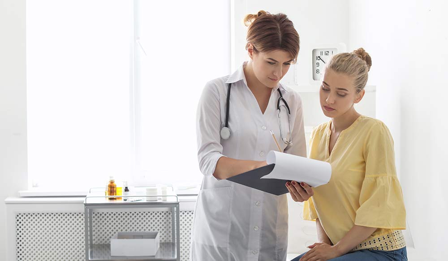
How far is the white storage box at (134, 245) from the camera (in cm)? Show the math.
Edges: (109, 244), (159, 244)
Actual size: about 30.1 cm
Apparent size = 159 - 109 = 50 px
Focal length: about 430 px
Distance = focal length * actual size / apparent size = 430 * 30.1 / 50 = 258.9 cm
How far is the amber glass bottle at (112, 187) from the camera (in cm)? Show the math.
Edges: (111, 176), (111, 199)
Actual size: about 14.7 cm
Apparent size = 199 - 176 = 23 px
Distance = focal length * actual size / apparent size = 430 * 14.7 / 23 = 274.8 cm
